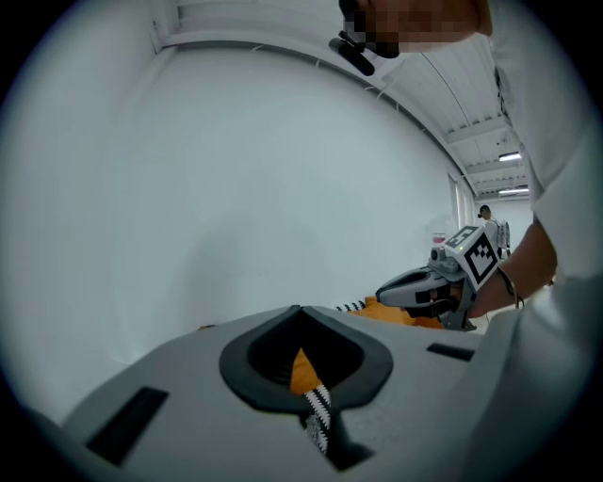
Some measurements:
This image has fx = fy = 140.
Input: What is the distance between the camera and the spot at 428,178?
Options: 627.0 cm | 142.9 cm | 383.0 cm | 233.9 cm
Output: 142.9 cm
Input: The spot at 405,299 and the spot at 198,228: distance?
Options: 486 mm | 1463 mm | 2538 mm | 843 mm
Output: 843 mm
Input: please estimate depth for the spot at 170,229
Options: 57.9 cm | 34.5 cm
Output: 57.9 cm
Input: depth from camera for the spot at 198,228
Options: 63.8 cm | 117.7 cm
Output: 63.8 cm
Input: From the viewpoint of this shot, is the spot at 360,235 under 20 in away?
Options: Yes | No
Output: No
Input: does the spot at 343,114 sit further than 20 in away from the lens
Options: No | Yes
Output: Yes
